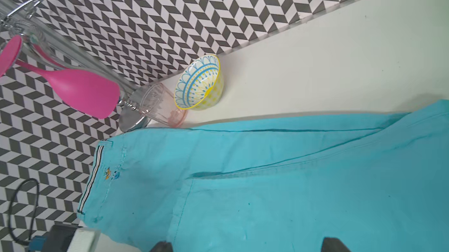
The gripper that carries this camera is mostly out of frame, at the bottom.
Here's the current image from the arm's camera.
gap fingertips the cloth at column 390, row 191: 213 mm
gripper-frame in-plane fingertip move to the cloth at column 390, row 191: 166 mm right, then 73 mm down
